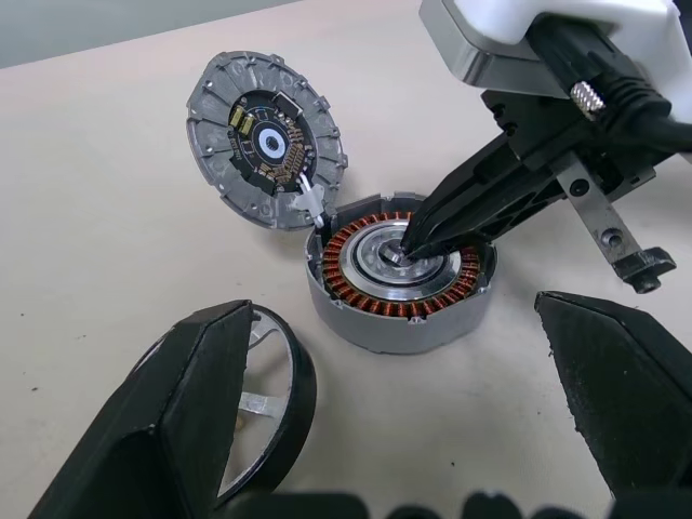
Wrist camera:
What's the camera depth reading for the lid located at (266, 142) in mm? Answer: Close to 210 mm.
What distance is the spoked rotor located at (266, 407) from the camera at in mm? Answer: Its depth is about 172 mm.
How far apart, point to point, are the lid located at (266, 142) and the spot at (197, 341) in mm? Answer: Roughly 154 mm in a straight line.
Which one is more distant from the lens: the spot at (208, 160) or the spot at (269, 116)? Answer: The spot at (269, 116) is more distant.
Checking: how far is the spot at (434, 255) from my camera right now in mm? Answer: Somewhere near 198 mm.
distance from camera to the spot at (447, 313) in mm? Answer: It's about 174 mm away.
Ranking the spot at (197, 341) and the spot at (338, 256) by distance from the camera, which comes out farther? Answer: It's the spot at (338, 256).
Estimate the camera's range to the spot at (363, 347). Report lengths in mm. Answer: Estimated at 193 mm.
